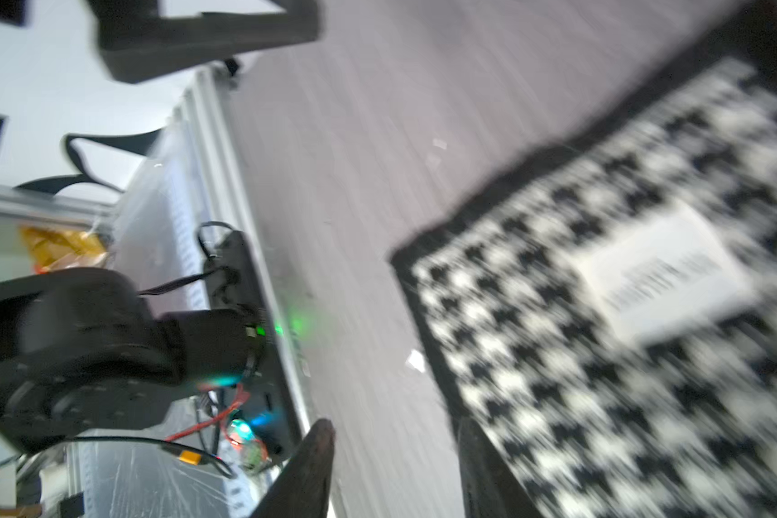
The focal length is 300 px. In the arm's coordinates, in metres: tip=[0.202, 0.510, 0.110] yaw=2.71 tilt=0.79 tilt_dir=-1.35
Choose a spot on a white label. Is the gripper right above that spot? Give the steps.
White label: at (659, 273)
Where the gripper would land: (494, 374)
Gap right in the picture: about 0.077 m
Gap up in the picture: about 0.051 m
Picture right, in the arm's axes = (cos(yaw), sin(yaw)) = (cos(2.71), sin(2.71)) = (-0.908, 0.418)
Picture up, in the arm's axes = (-sin(yaw), cos(yaw)) = (-0.418, -0.908)
Move = gap right * picture right + gap up * picture up = 0.077 * (-0.908, 0.418) + 0.051 * (-0.418, -0.908) = (-0.091, -0.014) m
Goal = tip + move = (0.202, 0.510) + (-0.091, -0.014) = (0.111, 0.496) m
Length of the move = sqrt((-0.091)^2 + (-0.014)^2) = 0.092 m
Lined up (within 0.02 m)? 0.092 >= 0.02, so no
